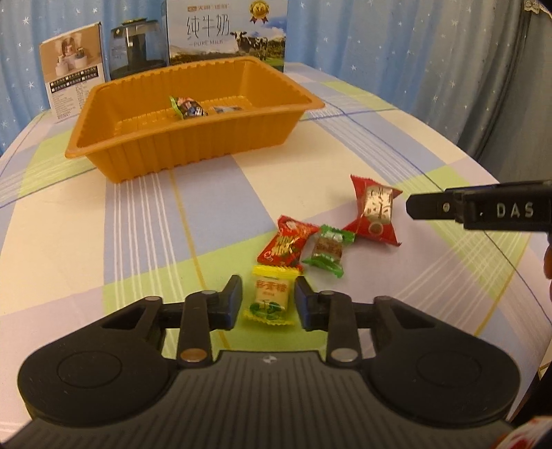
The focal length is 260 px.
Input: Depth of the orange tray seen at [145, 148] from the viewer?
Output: Approximately 21.9 cm.
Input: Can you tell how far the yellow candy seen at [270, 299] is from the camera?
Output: Approximately 14.8 cm.
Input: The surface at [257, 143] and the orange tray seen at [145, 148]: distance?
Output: Approximately 12.8 cm.
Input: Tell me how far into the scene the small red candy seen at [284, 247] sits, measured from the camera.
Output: Approximately 18.1 cm.
